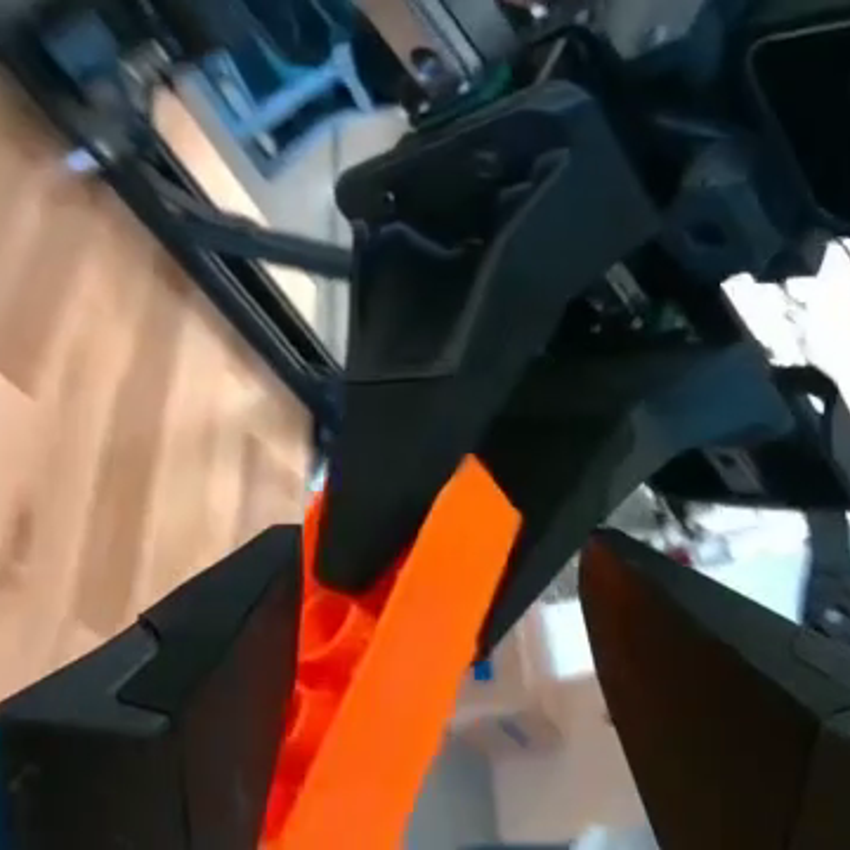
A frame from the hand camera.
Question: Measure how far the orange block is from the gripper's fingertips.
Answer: 14mm.

